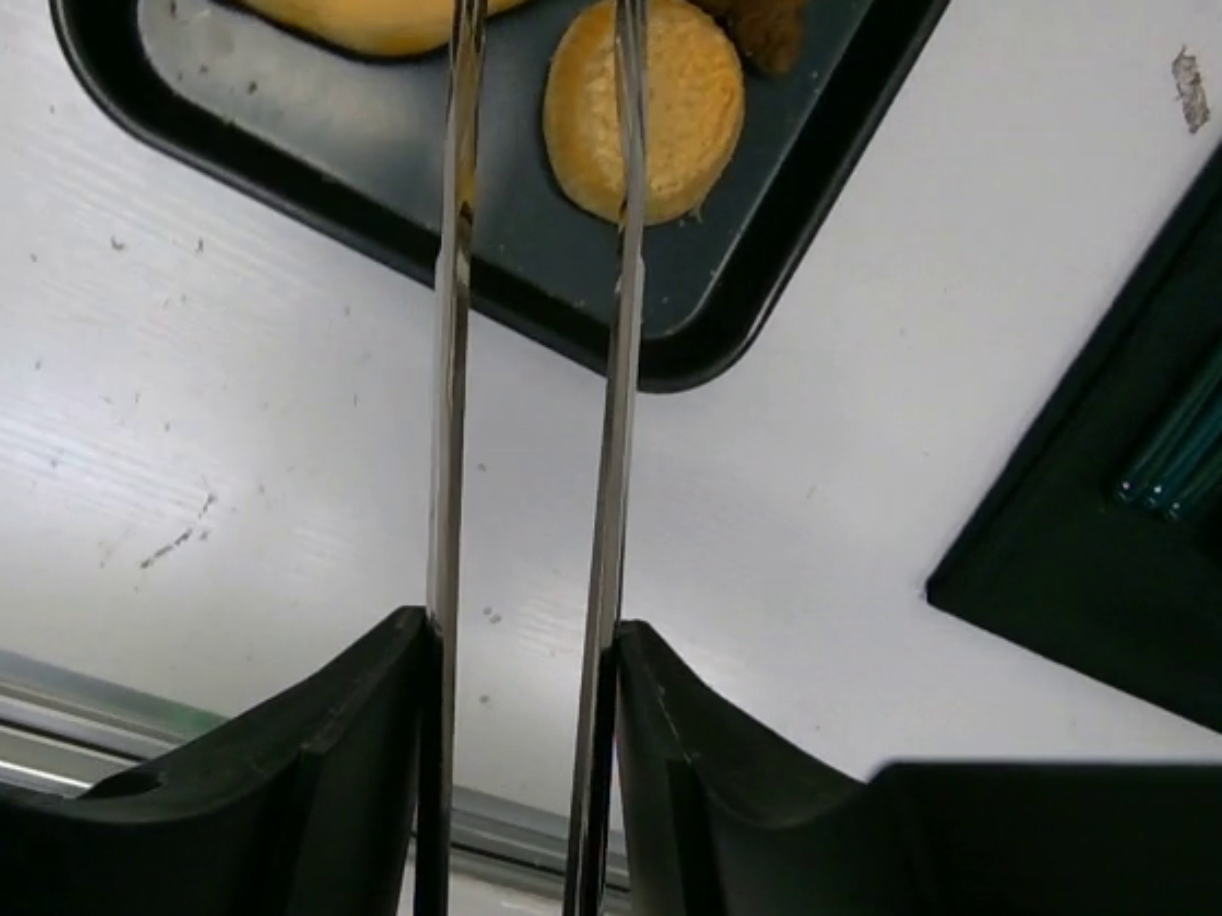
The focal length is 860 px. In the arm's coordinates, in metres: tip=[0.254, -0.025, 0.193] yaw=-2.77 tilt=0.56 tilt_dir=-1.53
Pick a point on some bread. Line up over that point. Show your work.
Bread: pixel (696, 71)
Spot straight below the gripper: (441, 411)
Offset right in the image ≈ 0.076 m
Offset up in the image ≈ 0.109 m
Image right, in the arm's axes = (cos(yaw), sin(yaw)) = (cos(-2.77), sin(-2.77)) = (-0.932, -0.363)
Image up, in the arm's axes = (-sin(yaw), cos(yaw)) = (0.363, -0.932)
Move = offset right × image right + offset up × image up = 0.076 × (-0.932, -0.363) + 0.109 × (0.363, -0.932) = (-0.031, -0.129) m
New position = tip + move = (0.254, -0.025) + (-0.031, -0.129) = (0.223, -0.154) m
Length of the move = √((-0.031)² + (-0.129)²) = 0.133 m
Lined up before the move (within 0.02 m)? 0.133 ≥ 0.02, so no
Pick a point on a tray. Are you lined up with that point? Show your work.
Tray: pixel (322, 132)
Spot straight below the gripper: (441, 411)
Offset right in the image ≈ -0.036 m
Offset up in the image ≈ 0.093 m
Image right, in the arm's axes = (cos(yaw), sin(yaw)) = (cos(-2.77), sin(-2.77)) = (-0.932, -0.363)
Image up, in the arm's axes = (-sin(yaw), cos(yaw)) = (0.363, -0.932)
Move = offset right × image right + offset up × image up = -0.036 × (-0.932, -0.363) + 0.093 × (0.363, -0.932) = (0.067, -0.074) m
New position = tip + move = (0.254, -0.025) + (0.067, -0.074) = (0.321, -0.099) m
Length of the move = √(0.067² + (-0.074)²) = 0.100 m
Lined up (within 0.02 m)? 0.100 ≥ 0.02, so no
